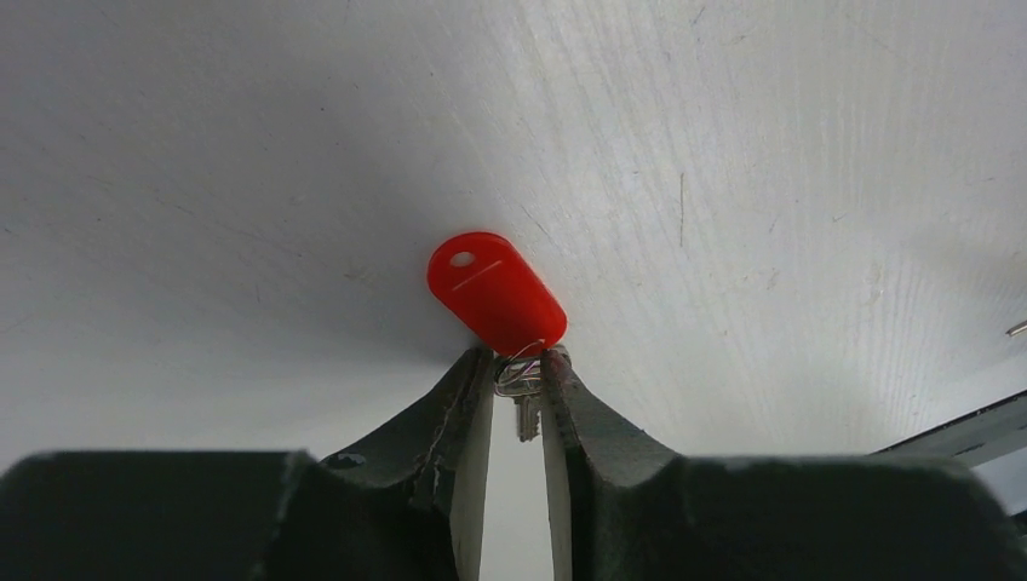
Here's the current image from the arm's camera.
The true width of the red key seen at column 486, row 285 is 0.021 m.
